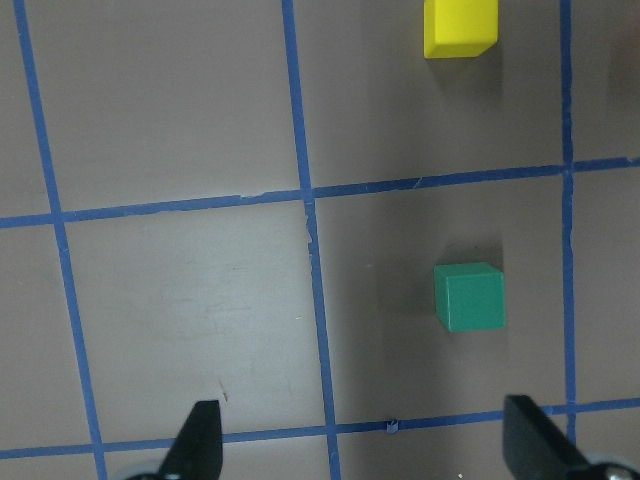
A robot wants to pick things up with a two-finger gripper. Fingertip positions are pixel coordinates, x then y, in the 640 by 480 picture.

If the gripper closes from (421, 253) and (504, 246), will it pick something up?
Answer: No

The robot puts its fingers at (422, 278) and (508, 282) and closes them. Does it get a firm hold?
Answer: Yes

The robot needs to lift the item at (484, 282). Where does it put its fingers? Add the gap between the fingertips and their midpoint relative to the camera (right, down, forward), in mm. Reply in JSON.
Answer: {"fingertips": [[420, 290], [510, 292]], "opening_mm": 82, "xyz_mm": [131, 46, 426]}

